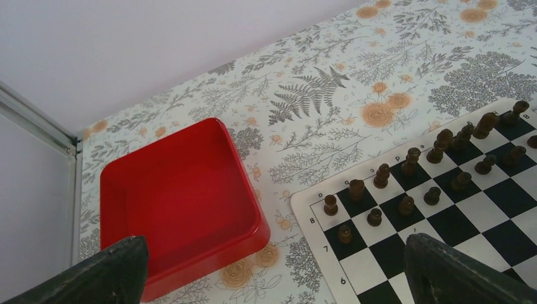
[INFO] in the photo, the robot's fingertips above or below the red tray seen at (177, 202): below
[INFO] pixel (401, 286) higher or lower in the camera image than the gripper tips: lower
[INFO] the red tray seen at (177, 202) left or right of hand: left
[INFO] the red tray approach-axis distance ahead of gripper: 245 mm
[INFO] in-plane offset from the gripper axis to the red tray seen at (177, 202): left by 135 mm, down by 157 mm
